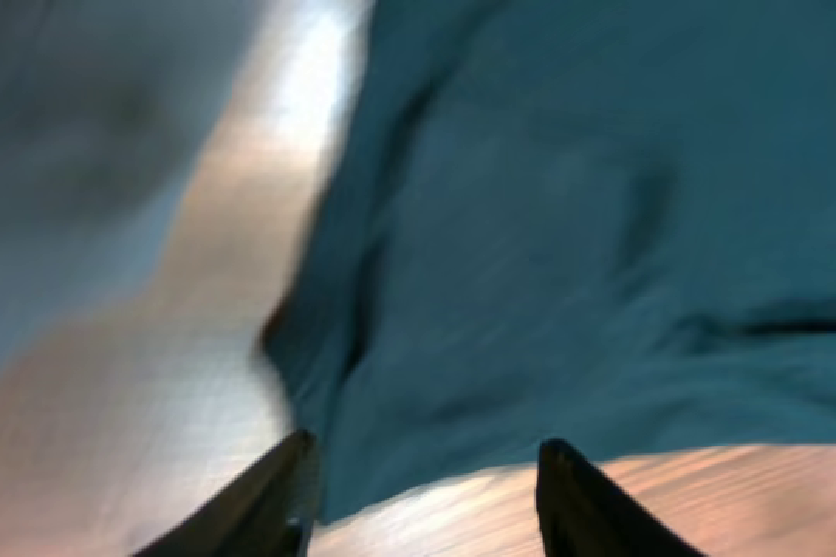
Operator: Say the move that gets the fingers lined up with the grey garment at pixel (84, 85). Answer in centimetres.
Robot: left by 9.8 centimetres, up by 5.9 centimetres
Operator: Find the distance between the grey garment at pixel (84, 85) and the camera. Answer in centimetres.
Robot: 14.1 centimetres
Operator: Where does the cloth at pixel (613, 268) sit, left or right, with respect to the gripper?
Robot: right
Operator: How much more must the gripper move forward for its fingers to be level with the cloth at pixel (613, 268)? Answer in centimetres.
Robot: 13.3 centimetres
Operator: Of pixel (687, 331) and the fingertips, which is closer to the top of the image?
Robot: pixel (687, 331)
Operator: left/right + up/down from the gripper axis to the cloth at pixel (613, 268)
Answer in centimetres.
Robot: right by 8.1 centimetres, down by 2.2 centimetres
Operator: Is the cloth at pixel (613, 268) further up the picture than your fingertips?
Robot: yes
